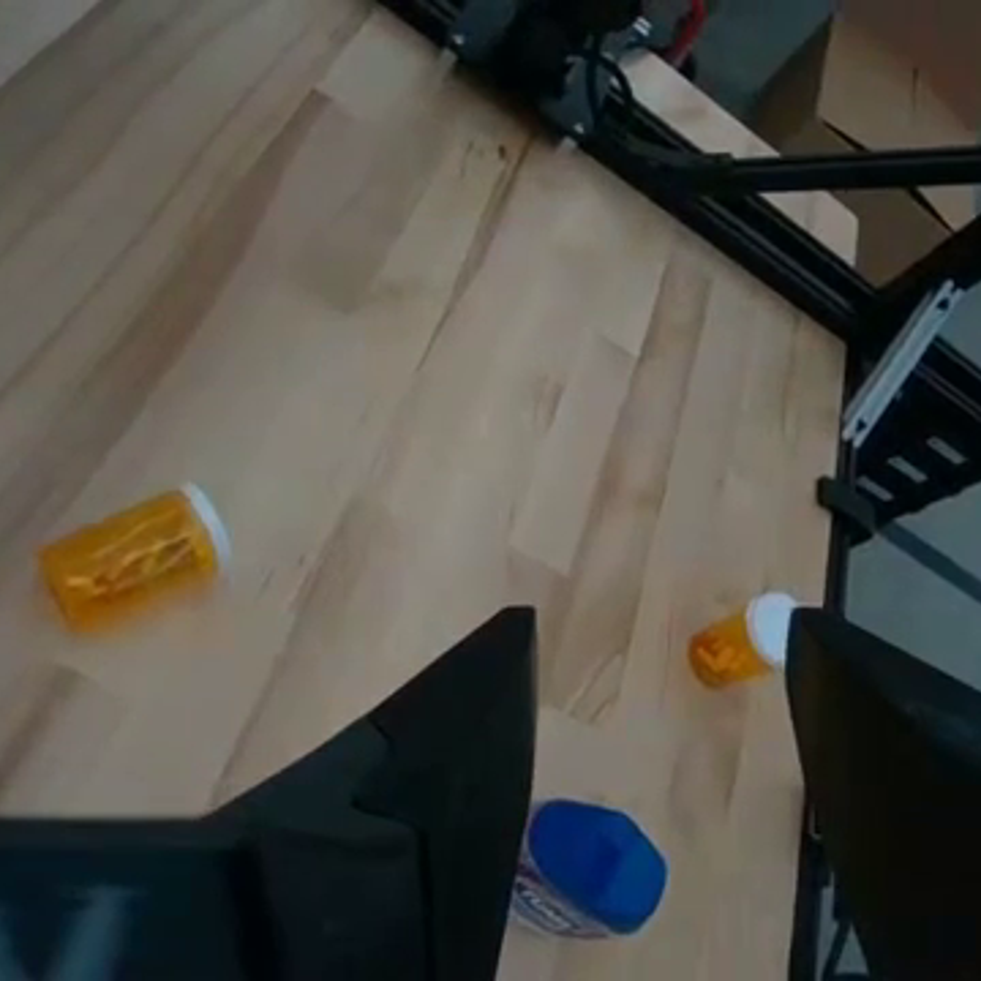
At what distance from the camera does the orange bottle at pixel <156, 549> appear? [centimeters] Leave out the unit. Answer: 37.8
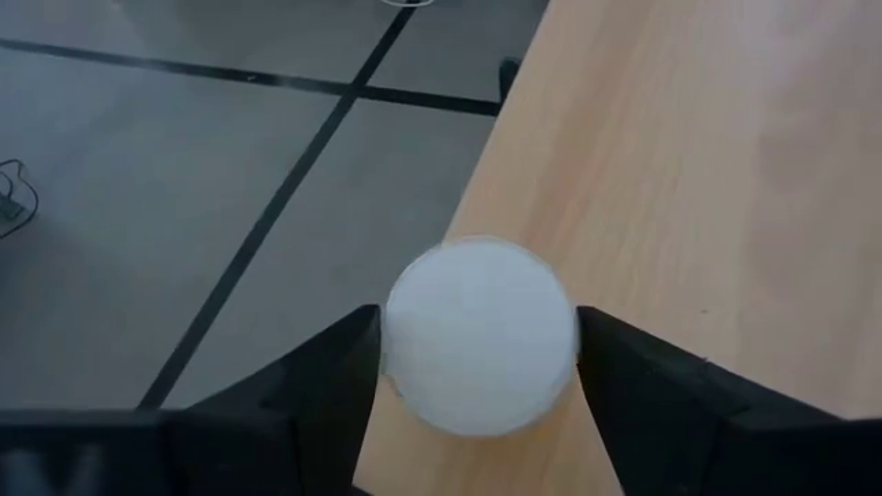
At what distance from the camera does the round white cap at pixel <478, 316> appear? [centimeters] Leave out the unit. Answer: 9.5
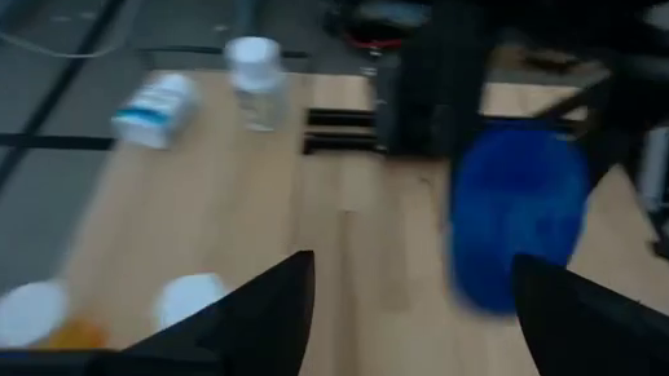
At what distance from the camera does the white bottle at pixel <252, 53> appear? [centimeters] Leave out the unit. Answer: 42.4
